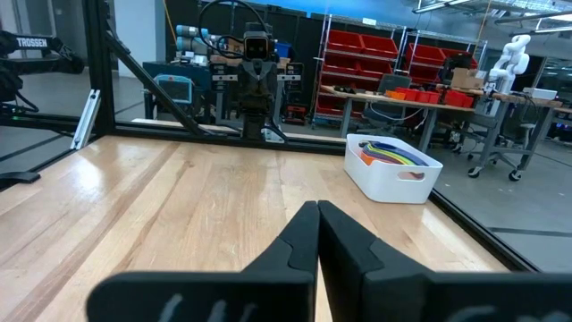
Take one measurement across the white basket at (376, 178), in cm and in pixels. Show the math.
Real size ≈ 18.7 cm
Edges: (344, 165), (438, 174)
Apparent size = √((438 − 344)² + (174 − 165)²) = 94 px
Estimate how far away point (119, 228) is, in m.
0.36
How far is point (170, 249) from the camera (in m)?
0.34
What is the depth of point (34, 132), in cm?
65.4
